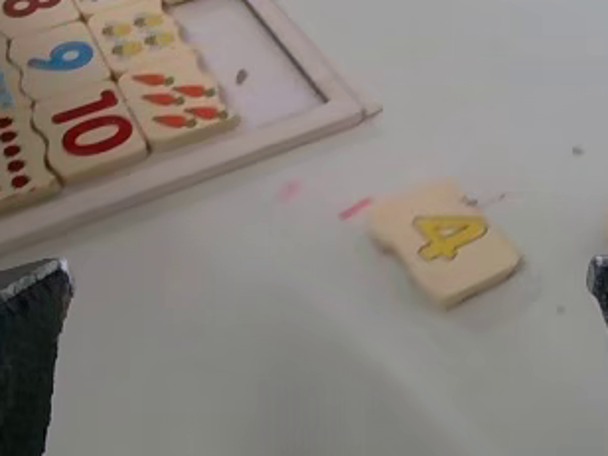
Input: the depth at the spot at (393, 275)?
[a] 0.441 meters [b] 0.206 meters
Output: b
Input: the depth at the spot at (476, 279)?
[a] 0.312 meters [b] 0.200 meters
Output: b
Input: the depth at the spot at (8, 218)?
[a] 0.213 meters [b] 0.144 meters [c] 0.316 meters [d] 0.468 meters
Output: a
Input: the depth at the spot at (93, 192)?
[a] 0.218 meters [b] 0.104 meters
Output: a
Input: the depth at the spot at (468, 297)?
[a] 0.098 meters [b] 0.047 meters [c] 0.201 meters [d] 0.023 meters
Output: c
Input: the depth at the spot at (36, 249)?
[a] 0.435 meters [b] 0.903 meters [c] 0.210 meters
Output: c
